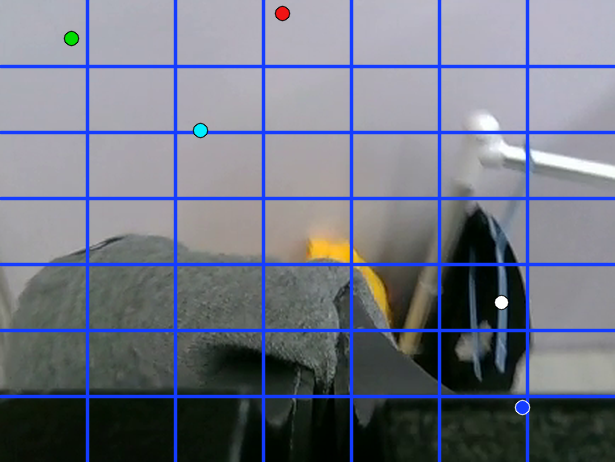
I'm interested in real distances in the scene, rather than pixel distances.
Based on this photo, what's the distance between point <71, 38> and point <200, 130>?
Around 16.2 centimeters.
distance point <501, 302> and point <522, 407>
Around 54.0 centimeters.
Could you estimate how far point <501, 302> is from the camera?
Around 53.8 centimeters.
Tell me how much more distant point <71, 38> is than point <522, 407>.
Around 54.9 centimeters.
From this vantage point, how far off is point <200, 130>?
Around 64.8 centimeters.
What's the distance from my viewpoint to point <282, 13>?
Around 57.2 centimeters.
